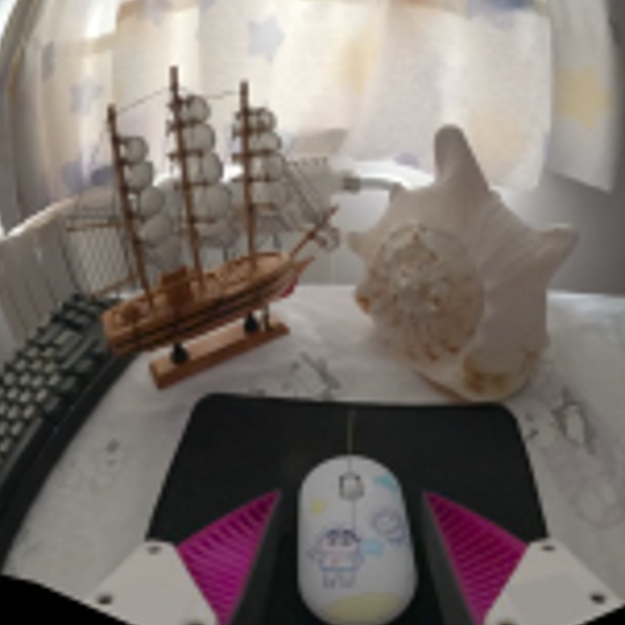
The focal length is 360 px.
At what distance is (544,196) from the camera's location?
1.809 feet

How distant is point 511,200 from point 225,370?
56.8cm

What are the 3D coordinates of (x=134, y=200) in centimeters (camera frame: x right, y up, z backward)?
(-11.9, 7.7, -21.1)

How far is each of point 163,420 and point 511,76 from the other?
55.1 centimetres

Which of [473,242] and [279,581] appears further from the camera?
[473,242]

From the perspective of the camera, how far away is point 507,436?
224mm

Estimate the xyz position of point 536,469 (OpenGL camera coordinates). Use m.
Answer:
(0.153, -0.106, -0.198)

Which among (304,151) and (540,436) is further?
(304,151)

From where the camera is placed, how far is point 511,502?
180mm

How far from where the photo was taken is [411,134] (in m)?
0.462

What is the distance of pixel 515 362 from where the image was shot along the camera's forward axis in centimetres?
25.7

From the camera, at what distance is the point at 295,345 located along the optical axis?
1.073ft

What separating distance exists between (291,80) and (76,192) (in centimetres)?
45.2

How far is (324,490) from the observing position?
0.585 ft

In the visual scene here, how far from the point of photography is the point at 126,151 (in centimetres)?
18.7

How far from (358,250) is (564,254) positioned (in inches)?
6.64

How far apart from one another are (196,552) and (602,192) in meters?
0.809

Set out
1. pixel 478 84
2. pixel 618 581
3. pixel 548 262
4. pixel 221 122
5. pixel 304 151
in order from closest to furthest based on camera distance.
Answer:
pixel 618 581 < pixel 548 262 < pixel 478 84 < pixel 221 122 < pixel 304 151

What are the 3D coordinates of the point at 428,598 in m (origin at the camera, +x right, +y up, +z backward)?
(0.056, -0.147, -0.137)

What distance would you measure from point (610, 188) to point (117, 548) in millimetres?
777

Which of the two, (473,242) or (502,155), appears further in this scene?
(502,155)

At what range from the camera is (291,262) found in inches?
12.57

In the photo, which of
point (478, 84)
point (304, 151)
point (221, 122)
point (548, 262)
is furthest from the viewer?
point (304, 151)
